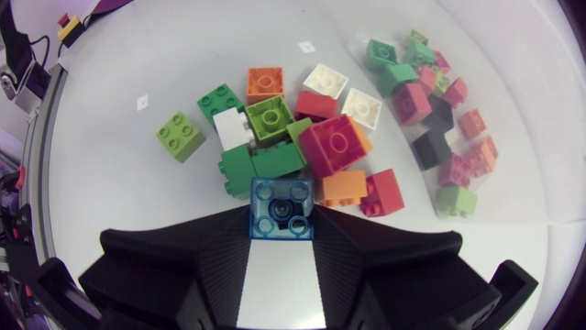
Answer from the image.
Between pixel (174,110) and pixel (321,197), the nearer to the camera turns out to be pixel (321,197).
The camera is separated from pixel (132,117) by 0.175 meters.
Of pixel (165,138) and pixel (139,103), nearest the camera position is pixel (165,138).
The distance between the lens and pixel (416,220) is 0.166 meters.
